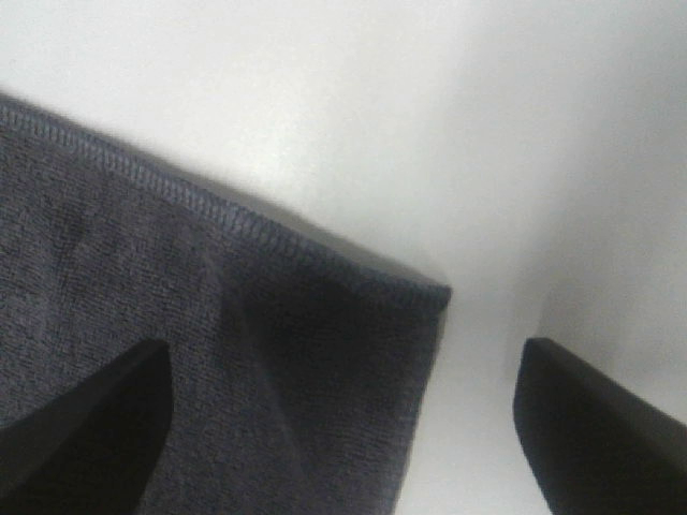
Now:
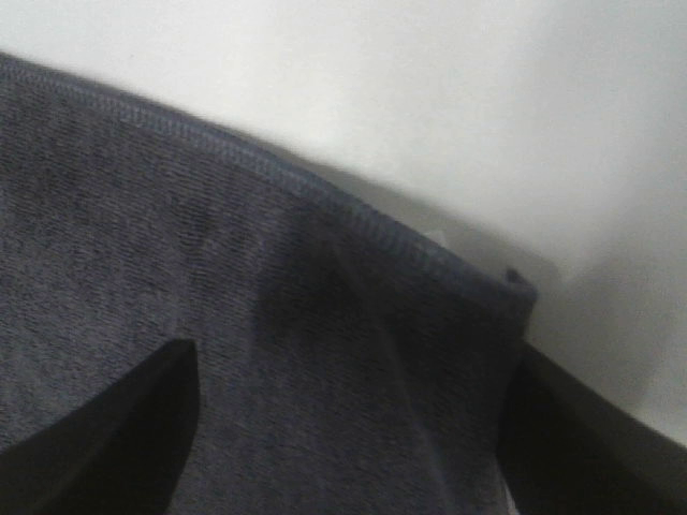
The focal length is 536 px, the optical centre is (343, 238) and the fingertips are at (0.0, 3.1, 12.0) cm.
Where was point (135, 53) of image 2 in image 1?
[17, 58]
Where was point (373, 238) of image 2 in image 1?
[247, 238]
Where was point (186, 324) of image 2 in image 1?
[55, 327]
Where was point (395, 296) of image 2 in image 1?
[265, 291]
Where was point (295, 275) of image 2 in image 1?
[165, 278]
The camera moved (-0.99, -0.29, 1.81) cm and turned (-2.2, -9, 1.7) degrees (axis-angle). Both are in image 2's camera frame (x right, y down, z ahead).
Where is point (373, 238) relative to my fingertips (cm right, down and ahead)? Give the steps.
In image 1: (247, 238)
Lens distortion: small
Without the rotation = (247, 238) rotated by (2.2, 9, -1.7) degrees = (332, 219)
Shift in x = 332 − 373 = -41 px
Pixels from centre = 332 − 343 = -11 px
Depth = (focal length × move right − pixels from centre × move ahead) / shift = (536 × (-0.99) − (-11) × 1.81) / (-41) = (-530.64 − (-19.91)) / (-41) = -510.73 / (-41) = 12.5 cm
Right of the camera = (x − centre x) × depth / focal length = (373 − 343) × 12.5 / 536 = 0.7 cm
Down from the camera = (y − centre y) × depth / focal length = (238 − 238) × 12.5 / 536 = 0.0 cm
Offset = (right, down, depth) − fingertips = (0.7, 0.0, 12.5) − (0.0, 3.1, 12.0) = (0.7, -3.1, 0.5) cm
Would closing now pinch that exact spot? no
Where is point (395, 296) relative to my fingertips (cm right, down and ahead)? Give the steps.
In image 1: (265, 291)
Lens distortion: small
Without the rotation = (265, 291) rotated by (2.2, 9, -1.7) degrees = (351, 271)
Shift in x = 351 − 395 = -44 px
Pixels from centre = 351 − 343 = 8 px
Depth = (focal length × move right − pixels from centre × move ahead) / shift = (536 × (-0.99) − 8 × 1.81) / (-44) = (-530.64 − 14.48) / (-44) = -545.12 / (-44) = 12.4 cm
Right of the camera = (x − centre x) × depth / focal length = (395 − 343) × 12.4 / 536 = 1.2 cm
Down from the camera = (y − centre y) × depth / focal length = (296 − 238) × 12.4 / 536 = 1.3 cm
Offset = (right, down, depth) − fingertips = (1.2, 1.3, 12.4) − (0.0, 3.1, 12.0) = (1.2, -1.8, 0.4) cm
Would closing now pinch that exact spot? maybe
